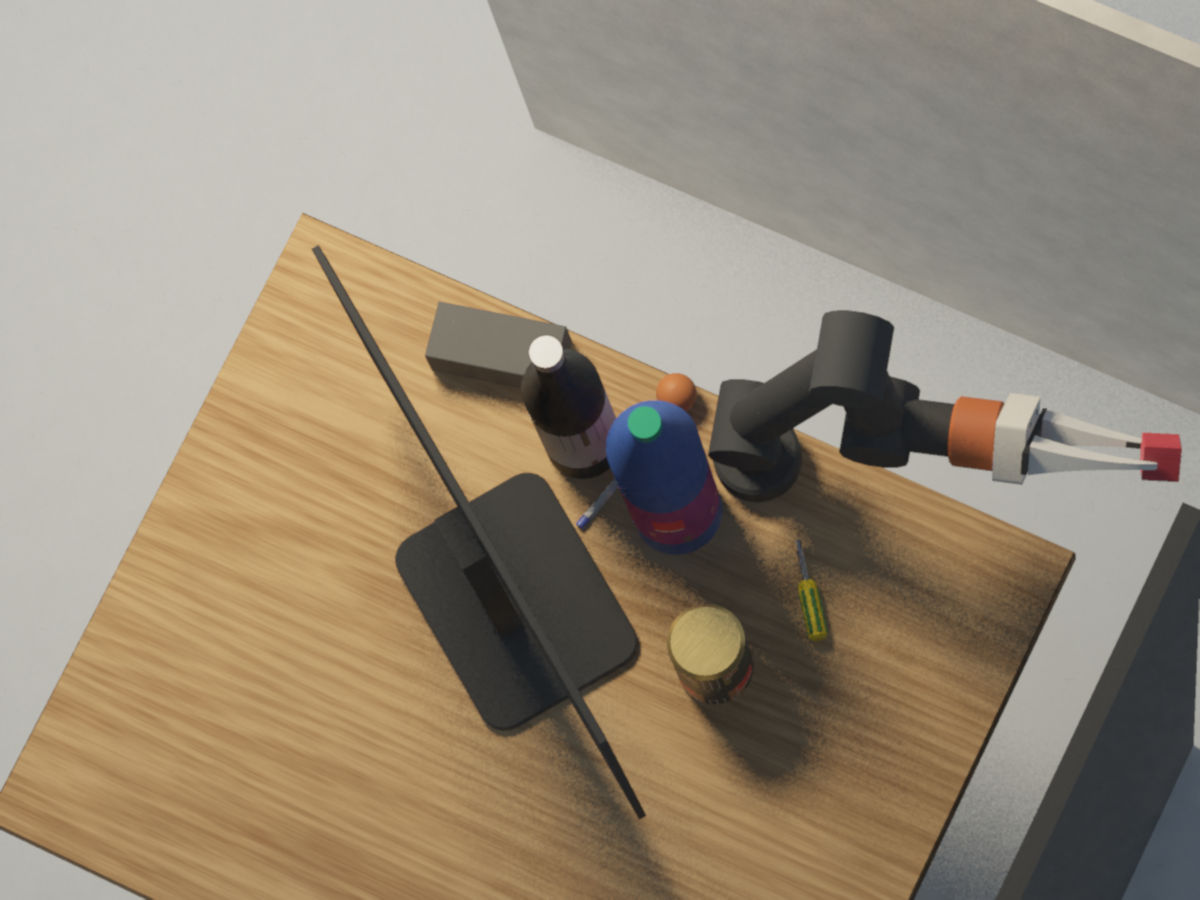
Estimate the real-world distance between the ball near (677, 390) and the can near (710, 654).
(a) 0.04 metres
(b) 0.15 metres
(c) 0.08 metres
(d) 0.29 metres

d

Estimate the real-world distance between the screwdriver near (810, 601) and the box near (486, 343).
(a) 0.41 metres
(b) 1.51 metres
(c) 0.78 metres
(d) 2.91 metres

a

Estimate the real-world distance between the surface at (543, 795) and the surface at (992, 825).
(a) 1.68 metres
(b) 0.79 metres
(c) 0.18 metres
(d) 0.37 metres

b

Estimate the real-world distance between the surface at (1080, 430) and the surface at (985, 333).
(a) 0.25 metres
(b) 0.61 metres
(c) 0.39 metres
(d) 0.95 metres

d

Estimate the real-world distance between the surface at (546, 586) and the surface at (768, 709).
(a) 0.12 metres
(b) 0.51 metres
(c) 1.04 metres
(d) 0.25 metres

d

